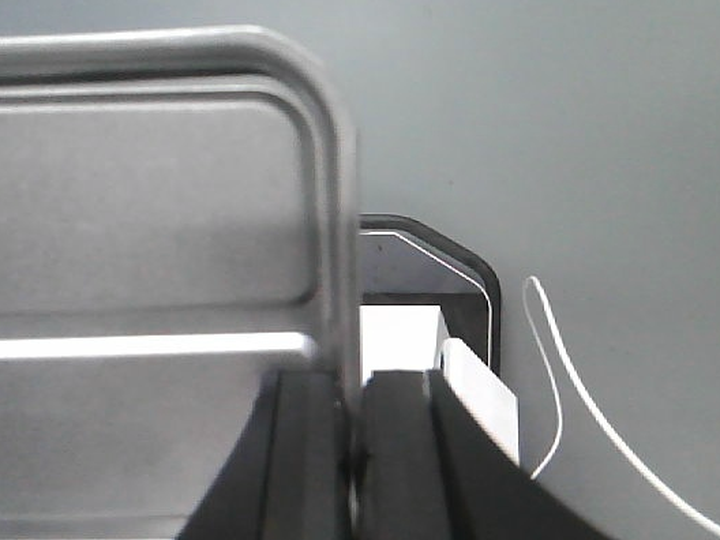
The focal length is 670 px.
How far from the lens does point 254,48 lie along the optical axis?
115 millimetres

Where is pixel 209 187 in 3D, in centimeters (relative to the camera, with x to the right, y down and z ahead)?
(-2.5, -1.4, 11.0)

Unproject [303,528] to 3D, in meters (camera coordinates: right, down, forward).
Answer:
(-0.007, 0.031, 0.081)

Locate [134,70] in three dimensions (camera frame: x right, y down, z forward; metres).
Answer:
(-0.038, -0.034, 0.112)

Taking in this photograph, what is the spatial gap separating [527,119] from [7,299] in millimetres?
859

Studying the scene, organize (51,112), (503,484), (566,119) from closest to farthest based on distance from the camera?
(503,484) → (51,112) → (566,119)

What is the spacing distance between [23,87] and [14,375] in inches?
1.96

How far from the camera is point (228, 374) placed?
0.119 meters

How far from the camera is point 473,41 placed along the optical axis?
881mm

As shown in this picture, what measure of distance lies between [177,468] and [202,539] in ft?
0.180

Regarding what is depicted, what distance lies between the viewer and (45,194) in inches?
4.31

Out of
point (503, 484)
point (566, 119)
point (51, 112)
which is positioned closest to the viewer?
point (503, 484)

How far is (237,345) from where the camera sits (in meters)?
0.117

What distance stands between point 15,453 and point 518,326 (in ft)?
3.081

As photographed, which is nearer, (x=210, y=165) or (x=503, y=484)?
(x=503, y=484)

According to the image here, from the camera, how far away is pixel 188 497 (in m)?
0.135

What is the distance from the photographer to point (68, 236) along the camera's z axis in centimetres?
11.1

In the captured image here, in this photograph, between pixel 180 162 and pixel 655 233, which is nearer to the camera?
pixel 180 162

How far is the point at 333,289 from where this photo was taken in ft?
0.418

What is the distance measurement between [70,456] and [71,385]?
15 mm

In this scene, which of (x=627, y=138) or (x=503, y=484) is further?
(x=627, y=138)

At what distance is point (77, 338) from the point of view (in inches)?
4.57

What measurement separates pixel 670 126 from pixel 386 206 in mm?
412
